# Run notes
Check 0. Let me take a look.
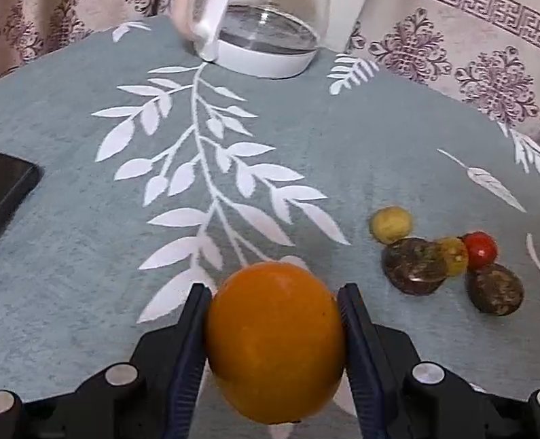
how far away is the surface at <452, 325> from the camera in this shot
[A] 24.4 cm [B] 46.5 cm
[A]
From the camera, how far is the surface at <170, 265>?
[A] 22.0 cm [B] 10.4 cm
[A]
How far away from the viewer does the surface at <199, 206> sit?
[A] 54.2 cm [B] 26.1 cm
[B]
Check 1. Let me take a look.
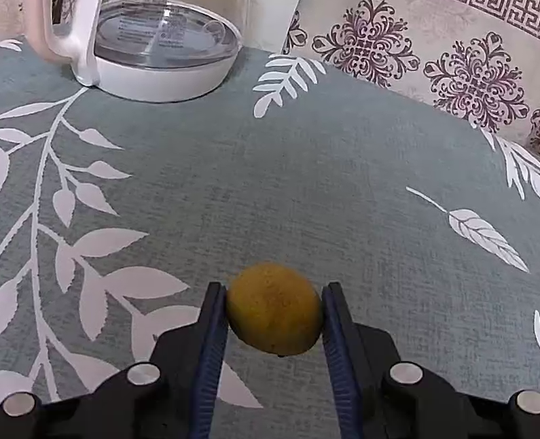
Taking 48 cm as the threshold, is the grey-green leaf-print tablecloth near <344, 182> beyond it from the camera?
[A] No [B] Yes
[A]
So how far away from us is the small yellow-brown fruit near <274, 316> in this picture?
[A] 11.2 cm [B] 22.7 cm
[A]
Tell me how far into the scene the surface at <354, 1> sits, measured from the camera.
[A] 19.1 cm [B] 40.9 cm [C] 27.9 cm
[B]
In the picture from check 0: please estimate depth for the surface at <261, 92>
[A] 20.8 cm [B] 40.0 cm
[B]
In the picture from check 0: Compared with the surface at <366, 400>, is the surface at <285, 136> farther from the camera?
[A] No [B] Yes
[B]
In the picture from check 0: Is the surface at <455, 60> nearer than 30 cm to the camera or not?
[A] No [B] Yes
[A]
